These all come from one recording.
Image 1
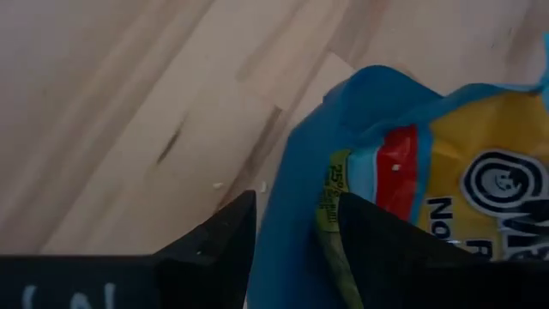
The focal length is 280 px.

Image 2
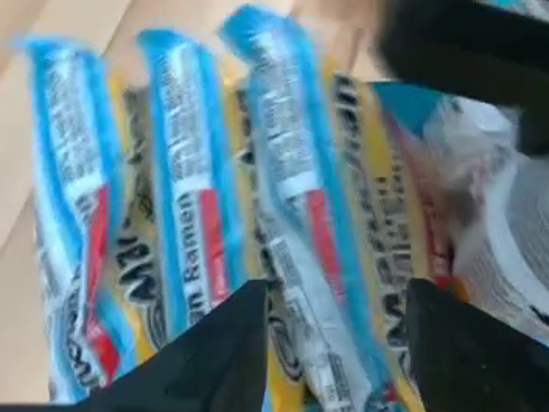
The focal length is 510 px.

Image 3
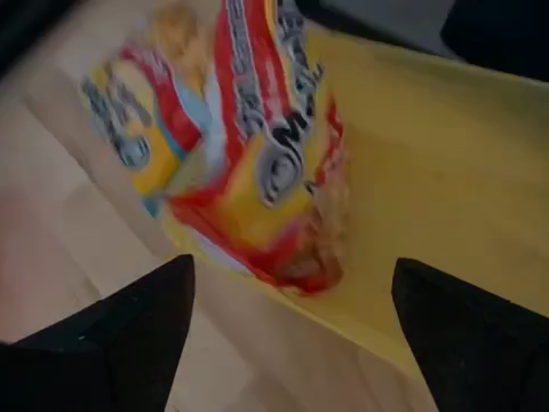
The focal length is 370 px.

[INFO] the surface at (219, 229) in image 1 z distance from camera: 7.2 centimetres
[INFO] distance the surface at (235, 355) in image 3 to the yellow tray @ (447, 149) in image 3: 16.8 centimetres
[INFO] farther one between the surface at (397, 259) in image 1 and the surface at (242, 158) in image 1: The surface at (242, 158) in image 1
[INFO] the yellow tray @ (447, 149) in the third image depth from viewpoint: 21.5 centimetres
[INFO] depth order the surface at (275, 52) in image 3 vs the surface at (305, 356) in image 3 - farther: The surface at (305, 356) in image 3
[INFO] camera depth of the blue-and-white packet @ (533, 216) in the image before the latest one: 13.7 centimetres
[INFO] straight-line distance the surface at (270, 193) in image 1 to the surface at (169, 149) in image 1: 5.8 centimetres
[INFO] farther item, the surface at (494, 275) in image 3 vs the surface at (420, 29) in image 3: The surface at (420, 29) in image 3
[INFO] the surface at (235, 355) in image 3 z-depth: 20.4 centimetres
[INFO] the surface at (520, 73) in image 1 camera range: 23.5 centimetres
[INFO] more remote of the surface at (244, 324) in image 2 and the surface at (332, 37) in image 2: The surface at (332, 37) in image 2
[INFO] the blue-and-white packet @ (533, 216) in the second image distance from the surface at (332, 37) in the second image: 19.3 centimetres
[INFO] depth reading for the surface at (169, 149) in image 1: 13.8 centimetres
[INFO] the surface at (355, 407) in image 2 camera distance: 14.3 centimetres
